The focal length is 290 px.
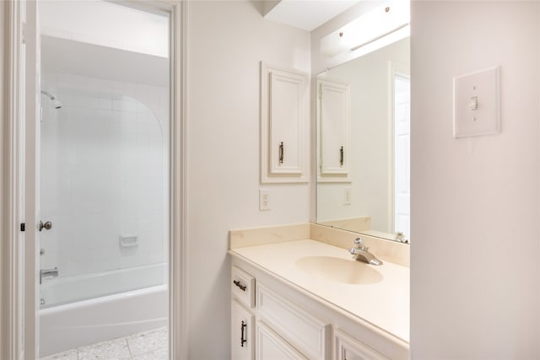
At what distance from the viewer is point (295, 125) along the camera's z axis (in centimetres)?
180

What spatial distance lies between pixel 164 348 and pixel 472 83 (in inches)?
90.8

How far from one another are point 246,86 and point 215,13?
40cm

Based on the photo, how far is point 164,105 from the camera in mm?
2924

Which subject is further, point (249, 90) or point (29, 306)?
point (249, 90)

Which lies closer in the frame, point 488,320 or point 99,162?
point 488,320

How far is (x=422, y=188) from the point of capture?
0.56m

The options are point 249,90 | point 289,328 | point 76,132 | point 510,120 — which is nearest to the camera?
point 510,120

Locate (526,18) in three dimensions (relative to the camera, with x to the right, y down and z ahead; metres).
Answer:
(0.36, -0.23, 0.42)

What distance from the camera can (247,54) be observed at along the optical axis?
1.64 metres

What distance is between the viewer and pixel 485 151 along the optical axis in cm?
47

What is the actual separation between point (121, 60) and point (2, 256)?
166 cm

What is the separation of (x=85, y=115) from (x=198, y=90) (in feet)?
5.79

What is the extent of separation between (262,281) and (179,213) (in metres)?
0.52

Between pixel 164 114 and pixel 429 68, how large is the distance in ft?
9.15

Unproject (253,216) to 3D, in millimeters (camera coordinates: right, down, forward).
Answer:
(-93, 205, 1665)

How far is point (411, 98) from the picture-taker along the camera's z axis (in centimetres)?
58

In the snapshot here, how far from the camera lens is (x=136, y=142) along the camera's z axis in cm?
290

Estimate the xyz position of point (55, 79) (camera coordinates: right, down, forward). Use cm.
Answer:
(-182, -85, 249)

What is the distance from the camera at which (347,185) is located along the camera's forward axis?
5.49 feet

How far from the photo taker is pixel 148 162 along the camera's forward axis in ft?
9.75

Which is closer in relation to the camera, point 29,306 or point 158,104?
point 29,306

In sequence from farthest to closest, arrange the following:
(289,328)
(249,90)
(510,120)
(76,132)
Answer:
(76,132) > (249,90) > (289,328) > (510,120)
